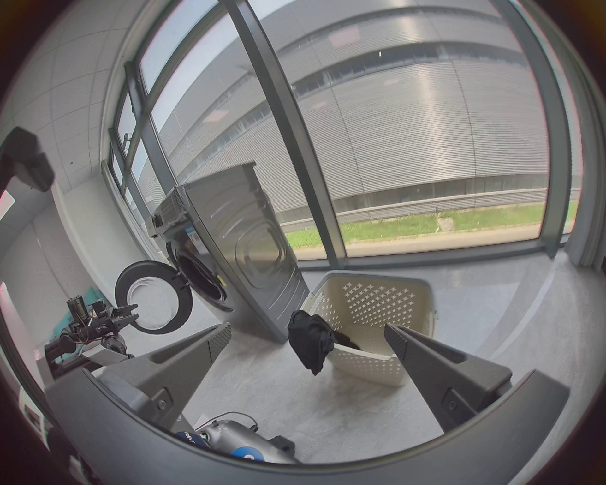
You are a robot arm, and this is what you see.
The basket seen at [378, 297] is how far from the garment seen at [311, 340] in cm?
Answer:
29.5cm
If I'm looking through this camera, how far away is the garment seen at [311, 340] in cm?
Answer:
39.6cm
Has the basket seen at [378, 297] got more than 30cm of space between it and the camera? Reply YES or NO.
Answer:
YES
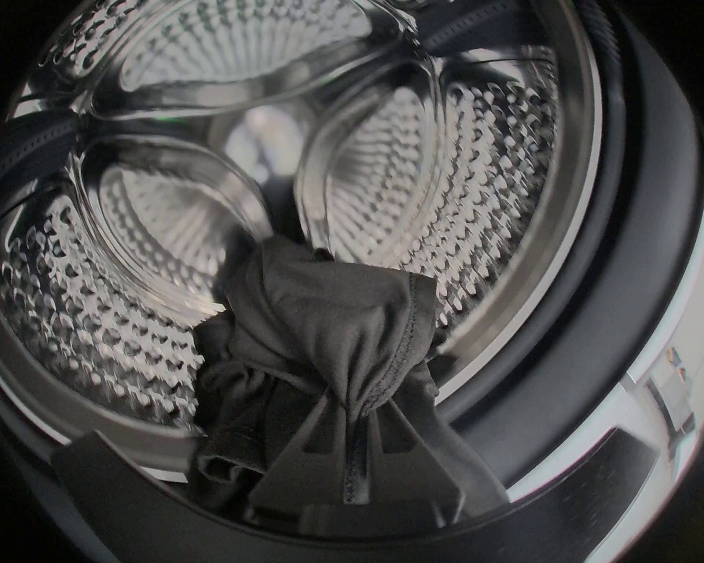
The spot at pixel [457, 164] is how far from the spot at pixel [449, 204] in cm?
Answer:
5.7cm
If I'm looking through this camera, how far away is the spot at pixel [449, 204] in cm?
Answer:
24.1cm
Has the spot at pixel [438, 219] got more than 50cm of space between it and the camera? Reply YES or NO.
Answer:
NO
